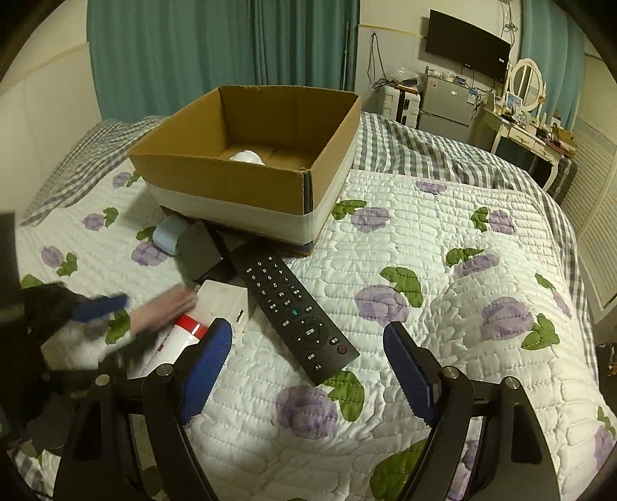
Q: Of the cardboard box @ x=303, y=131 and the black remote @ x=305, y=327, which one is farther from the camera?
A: cardboard box
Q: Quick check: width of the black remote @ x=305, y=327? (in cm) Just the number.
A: 4.0
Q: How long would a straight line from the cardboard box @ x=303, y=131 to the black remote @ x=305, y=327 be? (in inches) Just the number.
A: 10.7
